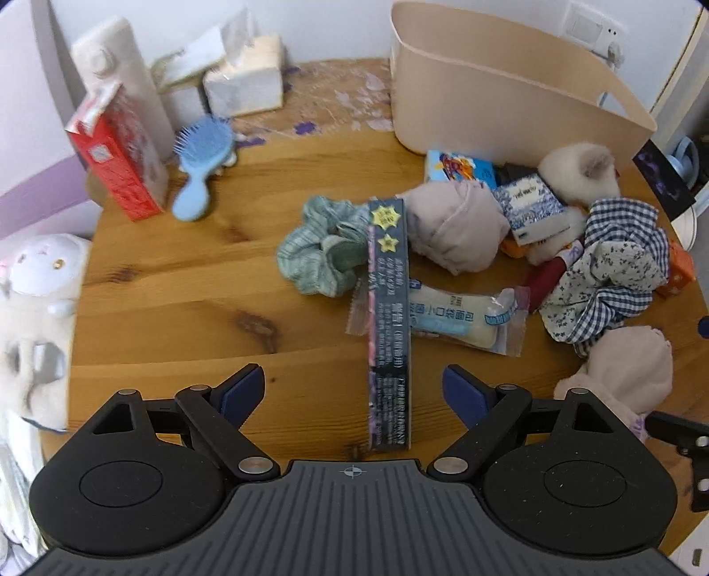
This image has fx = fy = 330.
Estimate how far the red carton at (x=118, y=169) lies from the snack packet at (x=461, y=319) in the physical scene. 298 mm
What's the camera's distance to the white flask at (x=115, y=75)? 189 mm
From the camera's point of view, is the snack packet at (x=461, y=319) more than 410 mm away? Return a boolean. false
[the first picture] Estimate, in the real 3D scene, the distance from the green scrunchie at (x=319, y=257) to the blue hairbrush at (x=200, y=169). 166 mm
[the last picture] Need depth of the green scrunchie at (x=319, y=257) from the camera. 221 mm
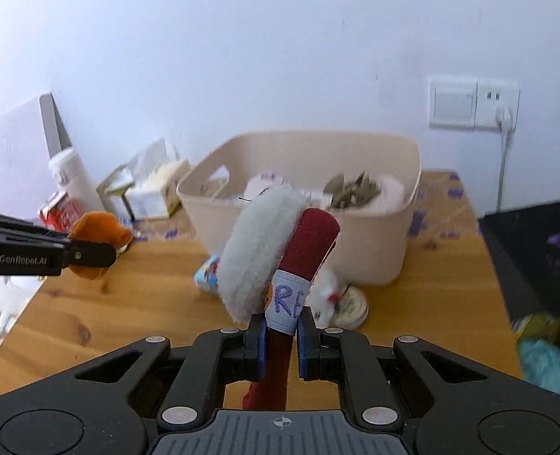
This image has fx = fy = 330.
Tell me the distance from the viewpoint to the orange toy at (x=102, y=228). 234 mm
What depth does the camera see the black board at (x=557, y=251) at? 434 mm
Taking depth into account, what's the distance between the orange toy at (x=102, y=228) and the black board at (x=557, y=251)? 637 mm
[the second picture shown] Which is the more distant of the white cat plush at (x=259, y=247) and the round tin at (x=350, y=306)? the round tin
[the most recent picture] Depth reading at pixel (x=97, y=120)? 659 mm
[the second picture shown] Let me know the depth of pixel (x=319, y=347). 98 mm
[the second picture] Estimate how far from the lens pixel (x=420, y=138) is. 557 mm
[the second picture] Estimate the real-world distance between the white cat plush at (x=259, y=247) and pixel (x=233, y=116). 532 mm
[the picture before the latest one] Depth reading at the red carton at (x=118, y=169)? 213 mm
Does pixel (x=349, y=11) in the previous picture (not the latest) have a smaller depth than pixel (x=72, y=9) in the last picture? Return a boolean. true
